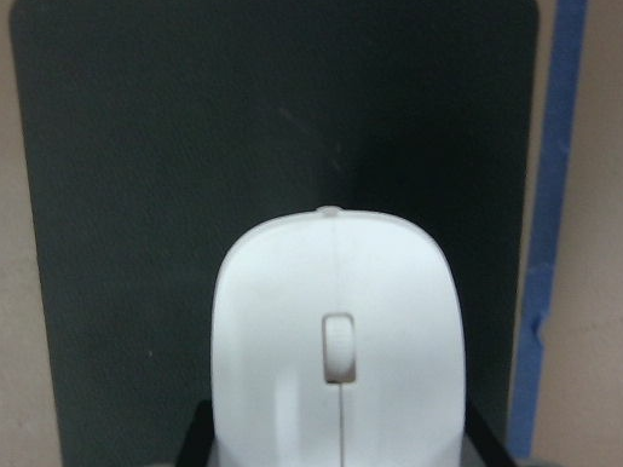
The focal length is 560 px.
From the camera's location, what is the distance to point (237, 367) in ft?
0.414

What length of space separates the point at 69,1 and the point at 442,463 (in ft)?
0.555

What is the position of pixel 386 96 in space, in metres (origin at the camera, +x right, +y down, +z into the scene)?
(0.024, -0.045, 0.183)

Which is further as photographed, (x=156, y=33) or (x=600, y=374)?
(x=600, y=374)

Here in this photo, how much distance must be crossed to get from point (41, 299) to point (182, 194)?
63mm

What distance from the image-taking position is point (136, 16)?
173 mm

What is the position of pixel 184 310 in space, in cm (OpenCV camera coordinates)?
(-4.4, 2.7, 19.6)

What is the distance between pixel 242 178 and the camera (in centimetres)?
18.5

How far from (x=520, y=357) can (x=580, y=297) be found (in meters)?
0.030

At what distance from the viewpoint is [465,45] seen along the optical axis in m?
0.182

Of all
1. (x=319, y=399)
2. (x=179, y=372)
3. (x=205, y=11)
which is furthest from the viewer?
(x=179, y=372)

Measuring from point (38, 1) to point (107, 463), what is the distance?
16.3cm

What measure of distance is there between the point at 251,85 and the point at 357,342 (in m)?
0.094

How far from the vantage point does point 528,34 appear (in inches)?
7.18

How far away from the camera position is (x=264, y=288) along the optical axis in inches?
4.87

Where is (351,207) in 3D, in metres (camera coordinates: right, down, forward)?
(0.013, -0.009, 0.190)

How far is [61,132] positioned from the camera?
180 mm

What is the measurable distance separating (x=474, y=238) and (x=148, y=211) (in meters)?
0.112

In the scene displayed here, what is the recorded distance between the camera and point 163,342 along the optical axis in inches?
7.81

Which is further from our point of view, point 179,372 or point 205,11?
point 179,372

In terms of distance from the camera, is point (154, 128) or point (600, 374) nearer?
point (154, 128)

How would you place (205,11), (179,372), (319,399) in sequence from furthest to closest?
(179,372) > (205,11) > (319,399)

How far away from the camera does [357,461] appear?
0.130m
